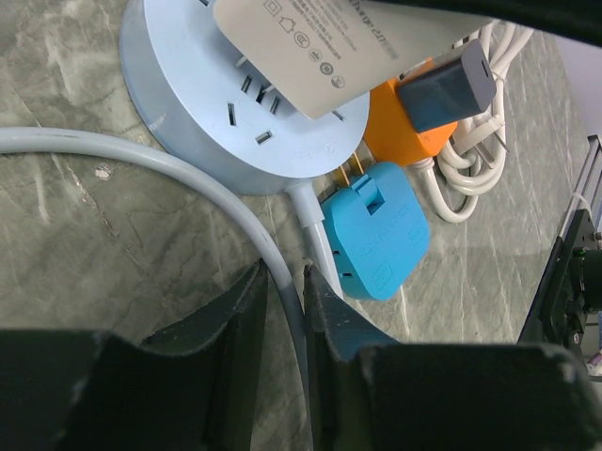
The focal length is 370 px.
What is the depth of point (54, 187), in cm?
11.2
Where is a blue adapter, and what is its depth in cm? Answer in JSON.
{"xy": [376, 230], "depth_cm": 17.9}
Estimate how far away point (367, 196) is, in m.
0.179
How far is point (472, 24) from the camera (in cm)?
7.7
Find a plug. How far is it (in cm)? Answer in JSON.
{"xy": [320, 47], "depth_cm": 9.6}
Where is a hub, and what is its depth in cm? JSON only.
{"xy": [198, 103], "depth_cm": 11.4}
